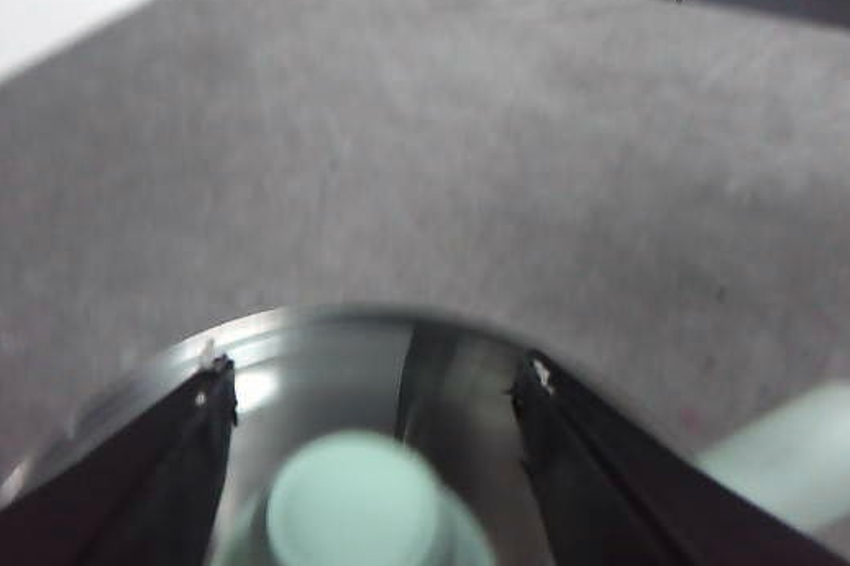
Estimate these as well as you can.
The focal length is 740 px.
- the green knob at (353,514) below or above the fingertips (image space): below
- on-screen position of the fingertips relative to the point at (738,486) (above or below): above
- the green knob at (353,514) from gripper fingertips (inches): 0.8
